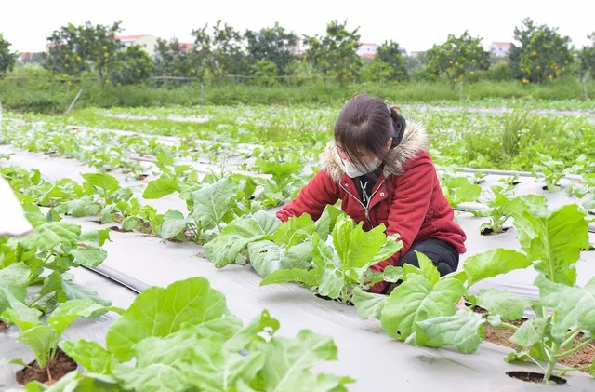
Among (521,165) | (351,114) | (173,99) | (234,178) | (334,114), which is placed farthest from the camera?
(173,99)

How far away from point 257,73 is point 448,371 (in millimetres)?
24129

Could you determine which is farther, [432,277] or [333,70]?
[333,70]

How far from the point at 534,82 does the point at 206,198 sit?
24430mm

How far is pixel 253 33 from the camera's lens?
2641 centimetres

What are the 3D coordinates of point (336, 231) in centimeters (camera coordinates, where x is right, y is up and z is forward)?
(11, -10, 175)

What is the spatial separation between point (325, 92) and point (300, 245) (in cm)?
2078

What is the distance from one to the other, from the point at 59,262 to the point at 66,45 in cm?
2404

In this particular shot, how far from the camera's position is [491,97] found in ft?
70.7

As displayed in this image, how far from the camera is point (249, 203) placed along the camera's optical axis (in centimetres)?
296

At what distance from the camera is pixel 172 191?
8.34ft

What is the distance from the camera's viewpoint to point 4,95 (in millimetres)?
20906

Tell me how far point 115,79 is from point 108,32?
175cm

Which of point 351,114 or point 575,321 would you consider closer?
point 575,321

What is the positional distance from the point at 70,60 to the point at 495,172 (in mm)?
21962

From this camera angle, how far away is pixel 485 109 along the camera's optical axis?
16562mm

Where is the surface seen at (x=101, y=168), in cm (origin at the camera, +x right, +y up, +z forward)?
(-152, 21, 491)

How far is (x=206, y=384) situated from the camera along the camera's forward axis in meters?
0.90

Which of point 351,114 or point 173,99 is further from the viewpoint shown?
point 173,99

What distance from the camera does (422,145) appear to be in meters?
2.28

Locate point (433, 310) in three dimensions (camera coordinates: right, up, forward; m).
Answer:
(0.30, -0.25, 1.38)

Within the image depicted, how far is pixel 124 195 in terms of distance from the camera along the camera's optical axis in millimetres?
3074

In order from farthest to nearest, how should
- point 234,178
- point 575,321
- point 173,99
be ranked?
point 173,99 > point 234,178 > point 575,321
